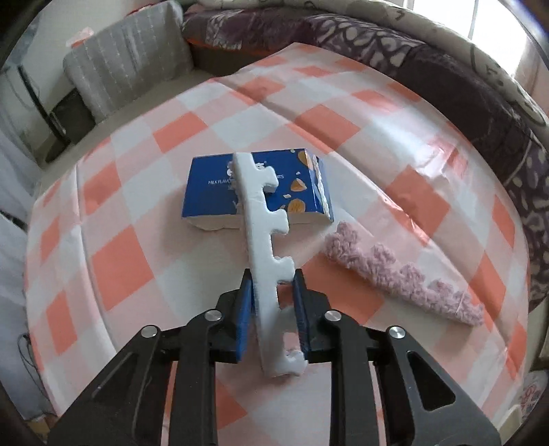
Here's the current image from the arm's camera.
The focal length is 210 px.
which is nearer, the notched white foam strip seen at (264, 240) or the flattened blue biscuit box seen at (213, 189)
notched white foam strip
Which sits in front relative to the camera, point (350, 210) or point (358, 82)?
point (350, 210)
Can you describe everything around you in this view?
I'm looking down at a surface covered with an orange and white checked cloth, with my black gripper fingers reaching in from the bottom. A notched white strip stands out in the middle, with a blue box behind it and a twisted, pale, tissue-like roll to the right. Dark patterned fabric runs along the far edge.
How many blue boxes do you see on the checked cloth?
There is one blue box on the cloth.
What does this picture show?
It shows a black gripper over a checked cloth with a notched white strip, a blue box and a twisted pale roll on it.
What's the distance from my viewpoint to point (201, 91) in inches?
9.8
